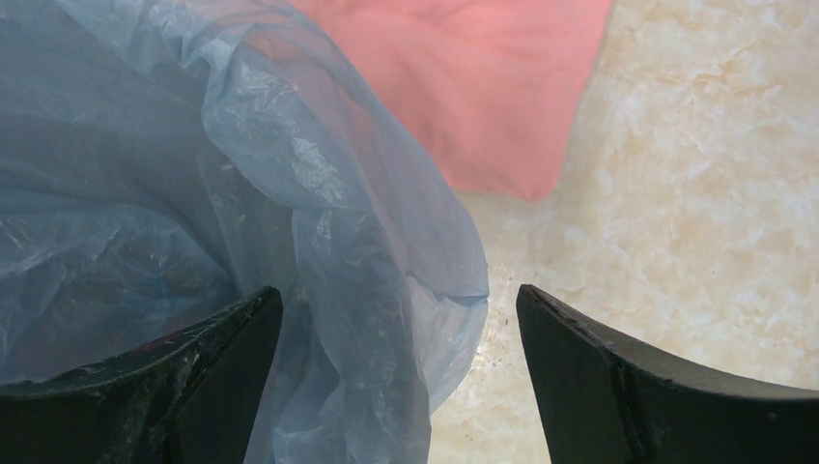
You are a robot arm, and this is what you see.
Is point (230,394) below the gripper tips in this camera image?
yes
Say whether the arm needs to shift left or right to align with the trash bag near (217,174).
left
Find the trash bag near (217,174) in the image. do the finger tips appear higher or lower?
lower
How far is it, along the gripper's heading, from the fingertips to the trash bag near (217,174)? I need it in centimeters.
12.3 cm
